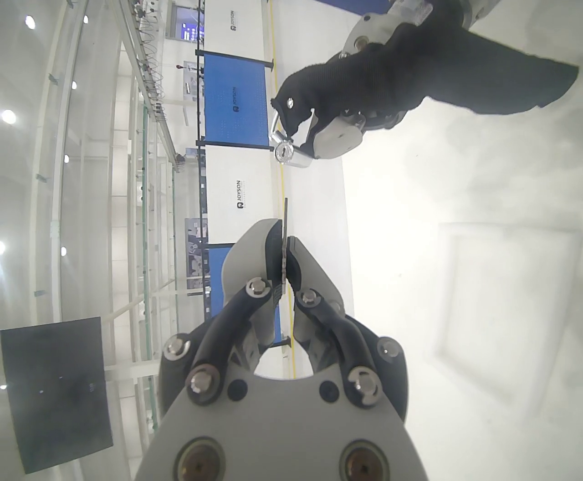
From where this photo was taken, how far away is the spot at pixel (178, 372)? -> 6.6 centimeters
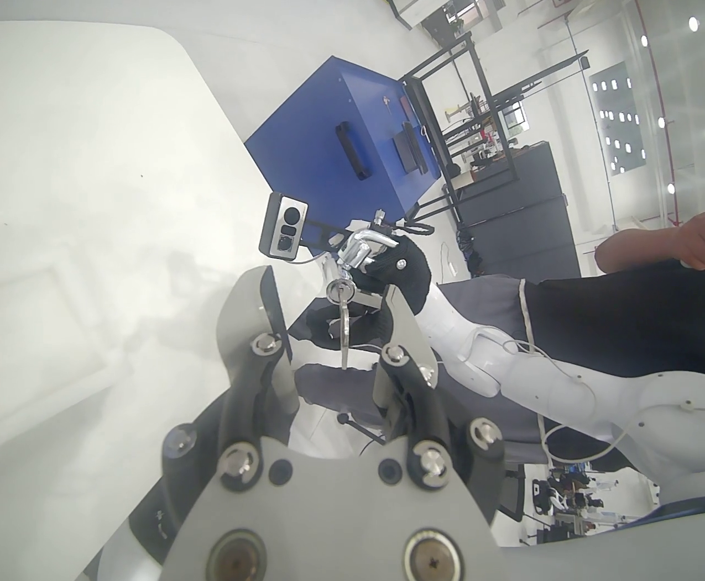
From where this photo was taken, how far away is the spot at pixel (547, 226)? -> 381.2 centimeters
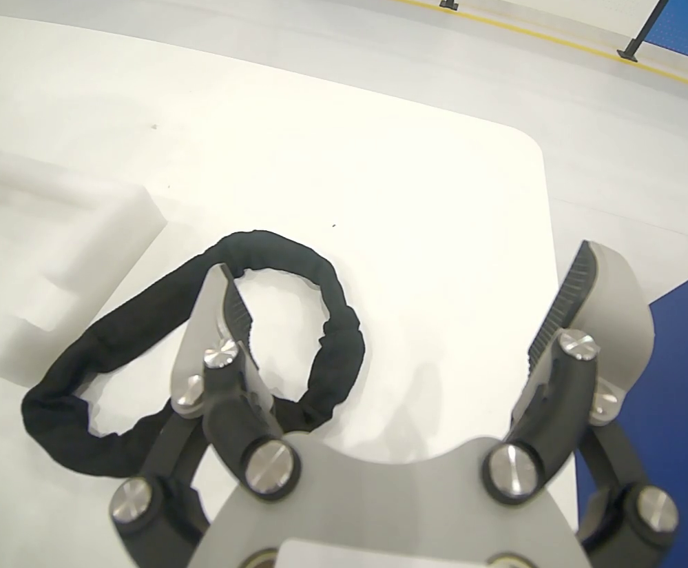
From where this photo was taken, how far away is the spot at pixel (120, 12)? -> 182.8 centimeters
